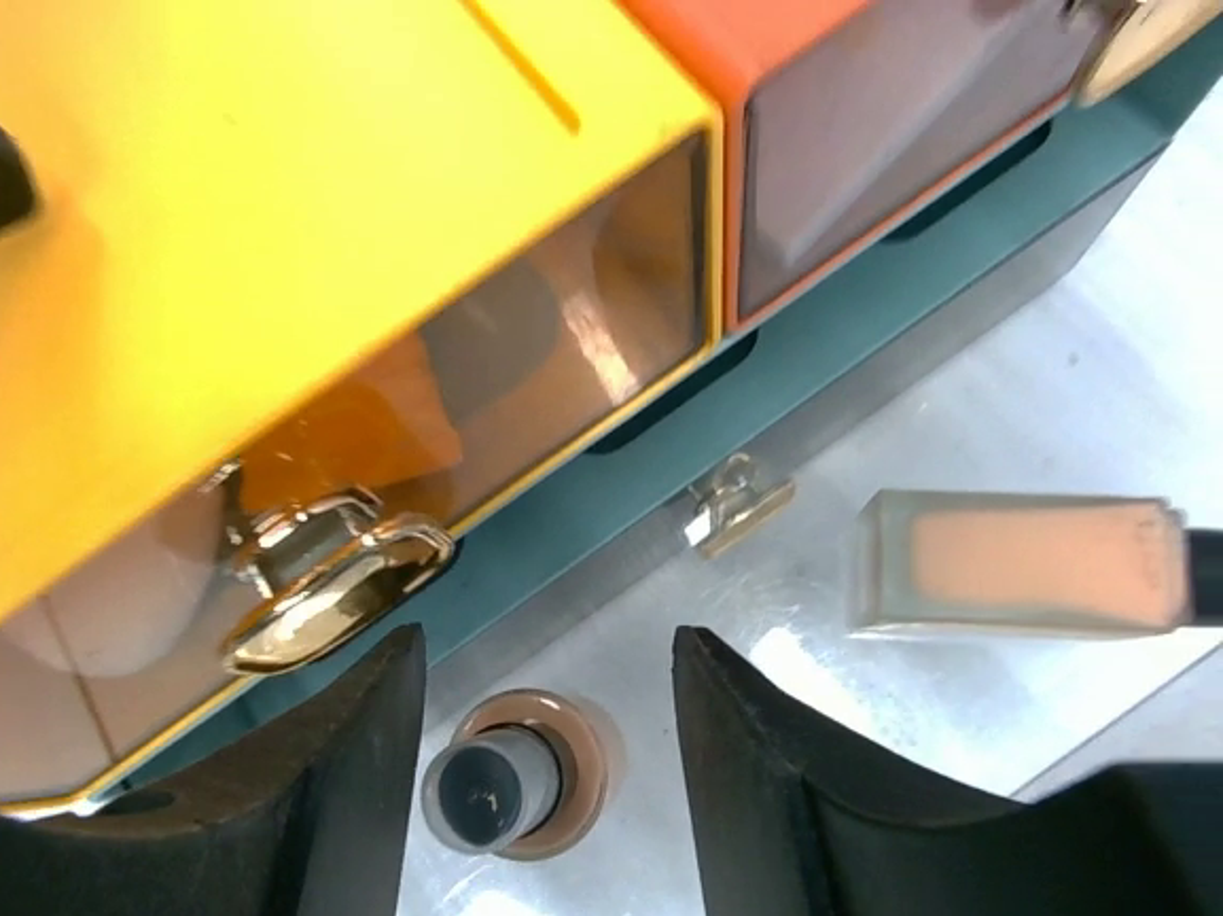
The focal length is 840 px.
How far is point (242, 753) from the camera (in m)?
0.090
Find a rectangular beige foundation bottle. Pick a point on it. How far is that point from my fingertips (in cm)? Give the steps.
Where the fingertips would meet: at (543, 646), depth ≈ 14.9 cm
Rectangular beige foundation bottle: at (1022, 560), depth ≈ 19.3 cm
Ahead = object depth - fingertip depth = 19.3 - 14.9 = 4.4 cm
Right of the fingertips ≈ 11.1 cm
Down from the fingertips ≈ -1.2 cm
Straight-line distance = √(ahead² + right² + down²) = √(4.4² + 11.1² + (-1.2)²) = 12.0 cm
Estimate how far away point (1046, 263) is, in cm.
27.6
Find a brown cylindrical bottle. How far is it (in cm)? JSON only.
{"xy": [513, 783], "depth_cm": 13.6}
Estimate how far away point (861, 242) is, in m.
0.169
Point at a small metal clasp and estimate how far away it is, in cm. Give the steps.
Pixel: (736, 507)
Edge pixels: (684, 536), (760, 477)
Size in pixels = √((760 - 684)² + (536 - 477)²) = 96 px
Physical size ≈ 3.2 cm
Distance from the camera = focal length × physical size / size in pixels = 840 × 3.2 / 96 = 28.0 cm
